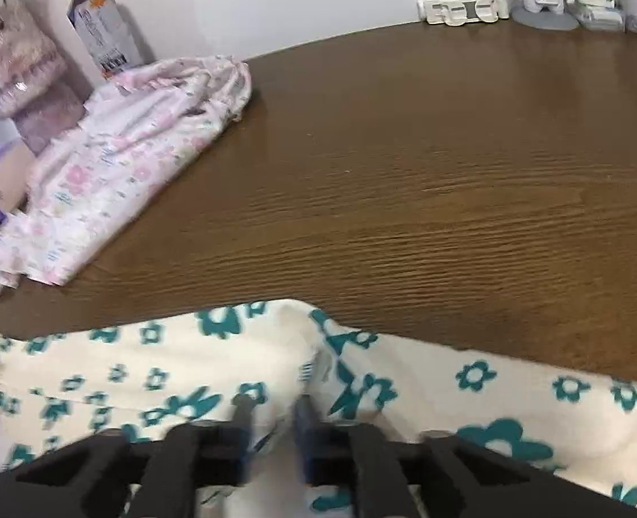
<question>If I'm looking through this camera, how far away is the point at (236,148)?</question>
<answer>339 millimetres</answer>
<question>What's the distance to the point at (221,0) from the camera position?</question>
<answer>460 millimetres</answer>
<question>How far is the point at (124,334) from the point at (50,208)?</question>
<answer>185 millimetres</answer>
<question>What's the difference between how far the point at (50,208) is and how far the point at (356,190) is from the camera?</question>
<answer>61 millimetres</answer>
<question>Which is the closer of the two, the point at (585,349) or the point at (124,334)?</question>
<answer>the point at (585,349)</answer>
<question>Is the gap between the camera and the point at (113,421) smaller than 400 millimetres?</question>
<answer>yes</answer>
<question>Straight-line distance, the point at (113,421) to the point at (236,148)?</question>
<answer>235 millimetres</answer>
